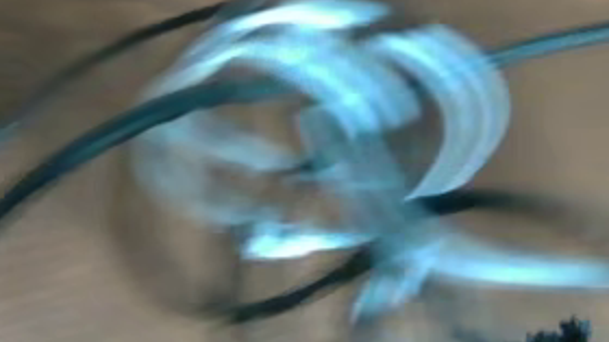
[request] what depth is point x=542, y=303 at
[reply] Approx. 48.4 cm.
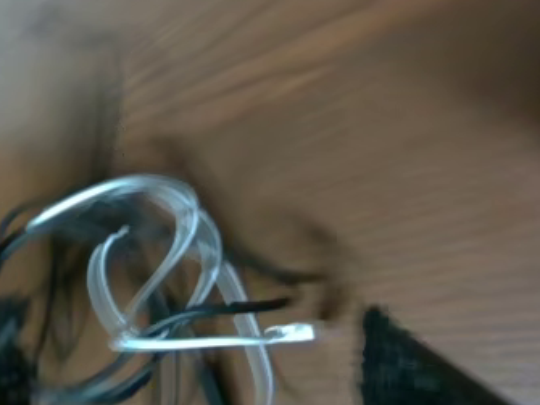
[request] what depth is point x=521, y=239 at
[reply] Approx. 18.8 cm.
